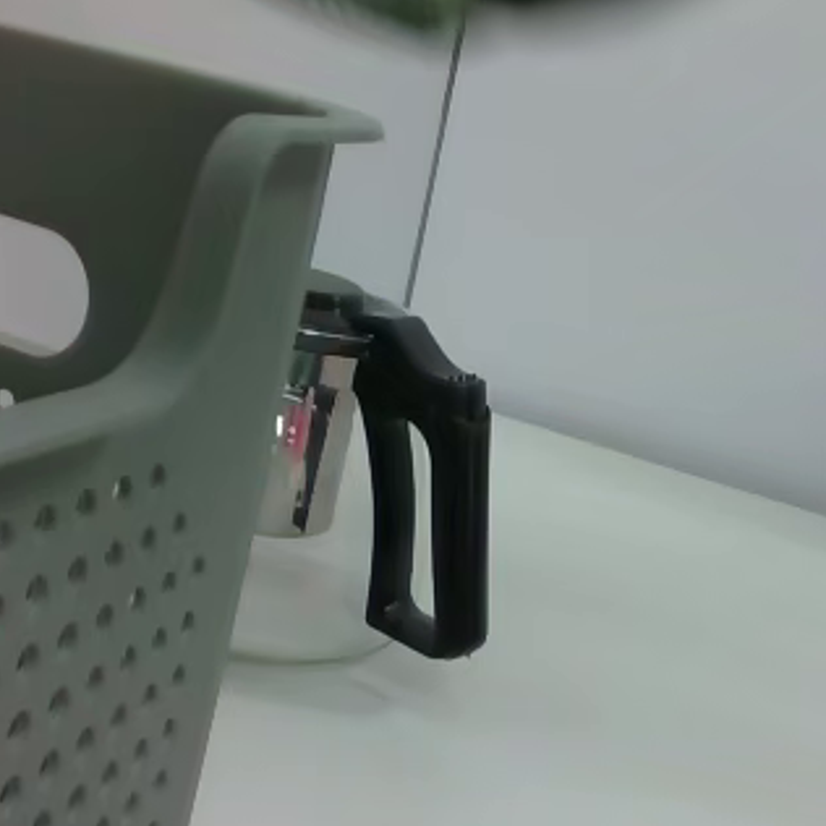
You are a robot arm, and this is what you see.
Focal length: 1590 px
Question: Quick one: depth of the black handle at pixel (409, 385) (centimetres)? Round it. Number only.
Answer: 49

